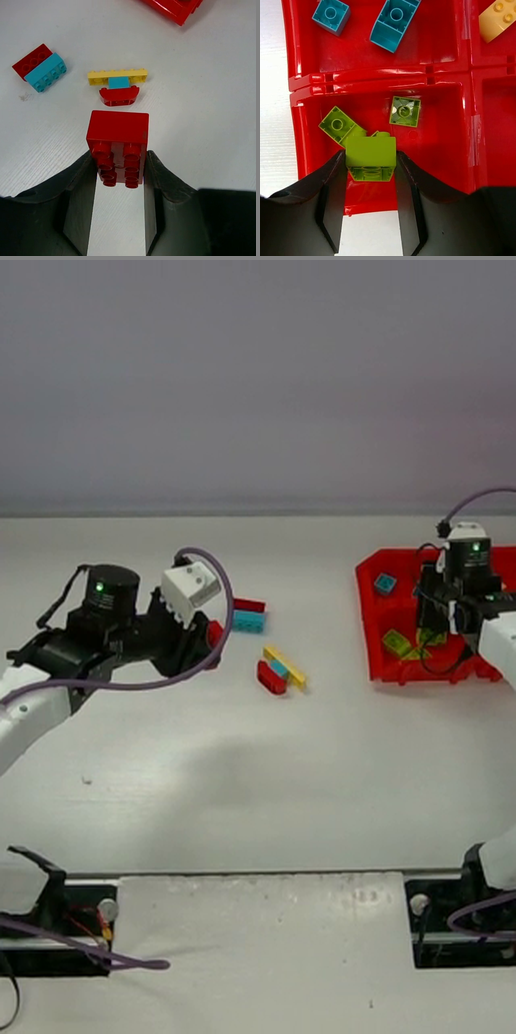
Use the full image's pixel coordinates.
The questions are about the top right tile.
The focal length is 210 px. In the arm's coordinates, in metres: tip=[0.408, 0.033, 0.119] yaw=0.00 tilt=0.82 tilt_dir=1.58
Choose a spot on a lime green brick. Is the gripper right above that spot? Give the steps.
Lime green brick: pixel (371, 150)
Spot straight below the gripper: (370, 154)
Offset right in the image: about 0.001 m
Offset up in the image: about 0.005 m
Image right, in the arm's axes = (cos(yaw), sin(yaw)) = (cos(0.00), sin(0.00)) = (1.000, 0.000)
Image up, in the arm's axes = (-sin(yaw), cos(yaw)) = (0.000, 1.000)
Move = offset right * image right + offset up * image up = 0.001 * (1.000, 0.000) + 0.005 * (0.000, 1.000) = (0.001, 0.005) m
Target = tip + move = (0.408, 0.033) + (0.001, 0.005) = (0.409, 0.038) m
Length of the move = sqrt(0.001^2 + 0.005^2) = 0.005 m
Lined up (within 0.02 m)? 0.005 < 0.02, so yes
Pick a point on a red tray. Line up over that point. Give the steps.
Red tray: pixel (380, 77)
Spot straight below the gripper: (370, 154)
Offset right in the image: about 0.008 m
Offset up in the image: about 0.060 m
Image right, in the arm's axes = (cos(yaw), sin(yaw)) = (cos(0.00), sin(0.00)) = (1.000, 0.000)
Image up, in the arm's axes = (-sin(yaw), cos(yaw)) = (0.000, 1.000)
Move = offset right * image right + offset up * image up = 0.008 * (1.000, 0.000) + 0.060 * (0.000, 1.000) = (0.008, 0.060) m
Target = tip + move = (0.408, 0.033) + (0.008, 0.060) = (0.416, 0.093) m
Length of the move = sqrt(0.008^2 + 0.060^2) = 0.061 m
Lined up to begin with (within 0.02 m)? 0.061 >= 0.02, so no
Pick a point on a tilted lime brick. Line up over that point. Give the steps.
Tilted lime brick: pixel (337, 125)
Spot straight below the gripper: (370, 154)
Offset right in the image: about -0.040 m
Offset up in the image: about 0.017 m
Image right, in the arm's axes = (cos(yaw), sin(yaw)) = (cos(0.00), sin(0.00)) = (1.000, 0.000)
Image up, in the arm's axes = (-sin(yaw), cos(yaw)) = (0.000, 1.000)
Move = offset right * image right + offset up * image up = -0.040 * (1.000, 0.000) + 0.017 * (0.000, 1.000) = (-0.040, 0.017) m
Target = tip + move = (0.408, 0.033) + (-0.040, 0.017) = (0.368, 0.050) m
Length of the move = sqrt((-0.040)^2 + 0.017^2) = 0.043 m
Lined up to begin with (within 0.02 m)? 0.043 >= 0.02, so no
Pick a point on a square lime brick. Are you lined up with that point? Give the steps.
Square lime brick: pixel (405, 111)
Spot straight below the gripper: (370, 154)
Offset right in the image: about 0.037 m
Offset up in the image: about 0.032 m
Image right, in the arm's axes = (cos(yaw), sin(yaw)) = (cos(0.00), sin(0.00)) = (1.000, 0.000)
Image up, in the arm's axes = (-sin(yaw), cos(yaw)) = (0.000, 1.000)
Move = offset right * image right + offset up * image up = 0.037 * (1.000, 0.000) + 0.032 * (0.000, 1.000) = (0.037, 0.032) m
Target = tip + move = (0.408, 0.033) + (0.037, 0.032) = (0.445, 0.065) m
Length of the move = sqrt(0.037^2 + 0.032^2) = 0.049 m
Lined up (within 0.02 m)? 0.049 >= 0.02, so no
